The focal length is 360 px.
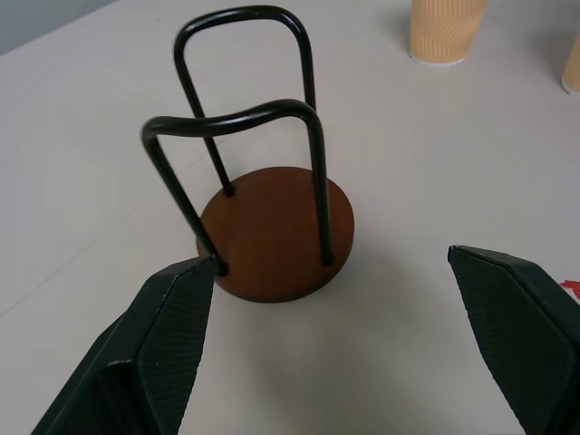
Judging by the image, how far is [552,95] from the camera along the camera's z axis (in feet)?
0.946

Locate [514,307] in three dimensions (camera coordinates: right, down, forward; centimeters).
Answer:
(4.6, 1.8, 7.3)

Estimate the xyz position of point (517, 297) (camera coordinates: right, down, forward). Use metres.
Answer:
(0.046, 0.016, 0.072)

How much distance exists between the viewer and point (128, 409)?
0.198 feet

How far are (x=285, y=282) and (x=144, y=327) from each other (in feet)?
0.461

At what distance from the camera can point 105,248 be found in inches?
9.92

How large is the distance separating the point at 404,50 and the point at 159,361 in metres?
0.377

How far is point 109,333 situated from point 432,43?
34.5 cm

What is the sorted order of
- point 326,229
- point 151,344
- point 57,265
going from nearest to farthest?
point 151,344 → point 326,229 → point 57,265

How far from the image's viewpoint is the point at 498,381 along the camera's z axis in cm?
7.9

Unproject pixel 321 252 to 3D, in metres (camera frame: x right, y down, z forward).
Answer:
(0.017, 0.018, 0.196)

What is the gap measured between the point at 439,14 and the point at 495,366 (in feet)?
0.988

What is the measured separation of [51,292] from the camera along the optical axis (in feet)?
0.779

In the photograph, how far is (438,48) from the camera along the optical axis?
317 mm

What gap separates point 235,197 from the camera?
0.247 m

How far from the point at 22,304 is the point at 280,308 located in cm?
17.6

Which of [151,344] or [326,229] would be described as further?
[326,229]

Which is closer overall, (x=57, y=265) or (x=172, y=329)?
(x=172, y=329)

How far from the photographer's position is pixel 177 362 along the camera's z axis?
7.3 centimetres

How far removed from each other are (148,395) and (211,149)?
0.178 m

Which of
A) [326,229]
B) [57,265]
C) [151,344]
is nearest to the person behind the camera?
[151,344]

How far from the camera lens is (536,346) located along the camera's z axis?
0.066 m
